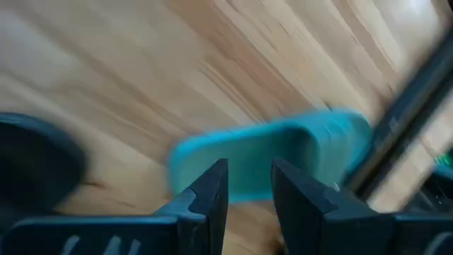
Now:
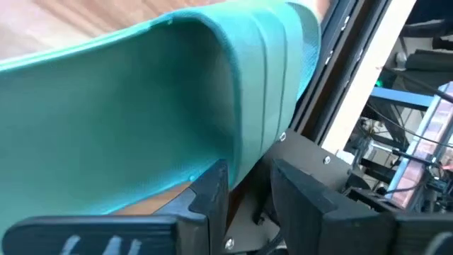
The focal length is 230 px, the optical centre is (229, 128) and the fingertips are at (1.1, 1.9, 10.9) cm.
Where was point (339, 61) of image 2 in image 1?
[390, 150]
